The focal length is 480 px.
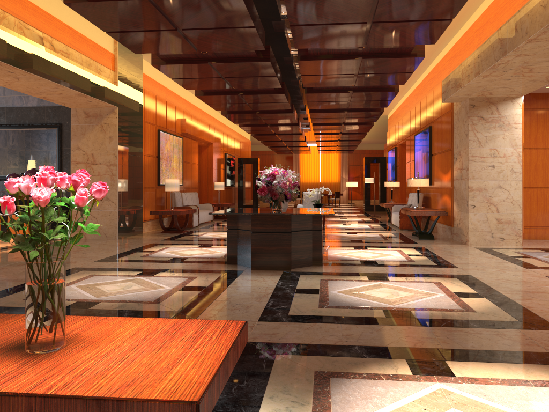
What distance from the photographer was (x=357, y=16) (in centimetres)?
615

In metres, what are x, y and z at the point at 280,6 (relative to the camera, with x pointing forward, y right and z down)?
(8.10, 0.11, -3.08)

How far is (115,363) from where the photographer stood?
1415 millimetres

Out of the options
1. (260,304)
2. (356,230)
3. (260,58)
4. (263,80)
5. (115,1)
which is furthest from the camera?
(356,230)

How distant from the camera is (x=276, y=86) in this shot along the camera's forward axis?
1039 cm

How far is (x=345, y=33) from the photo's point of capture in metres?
6.82

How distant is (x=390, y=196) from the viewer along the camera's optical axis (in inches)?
752

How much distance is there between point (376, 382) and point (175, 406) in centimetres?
172

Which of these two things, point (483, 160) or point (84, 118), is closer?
point (483, 160)

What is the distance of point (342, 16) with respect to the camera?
614cm

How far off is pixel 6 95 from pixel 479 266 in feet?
35.5

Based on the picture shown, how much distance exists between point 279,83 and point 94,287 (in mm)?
6299

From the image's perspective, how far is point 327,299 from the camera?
14.9 ft

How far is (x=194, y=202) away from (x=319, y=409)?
12.4 m

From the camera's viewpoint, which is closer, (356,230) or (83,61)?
(83,61)

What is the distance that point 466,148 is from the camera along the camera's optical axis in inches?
352

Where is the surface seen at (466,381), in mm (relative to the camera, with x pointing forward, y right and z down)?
(2603, 1050, 1063)

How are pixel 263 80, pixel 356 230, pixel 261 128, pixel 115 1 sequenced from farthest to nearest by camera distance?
1. pixel 261 128
2. pixel 356 230
3. pixel 263 80
4. pixel 115 1

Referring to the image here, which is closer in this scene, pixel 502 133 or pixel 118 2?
pixel 118 2

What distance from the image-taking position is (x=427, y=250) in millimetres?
8050

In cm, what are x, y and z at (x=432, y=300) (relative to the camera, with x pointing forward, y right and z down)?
(447, 149, 107)

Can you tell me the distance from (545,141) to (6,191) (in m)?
12.0

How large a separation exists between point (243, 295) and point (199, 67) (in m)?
5.32
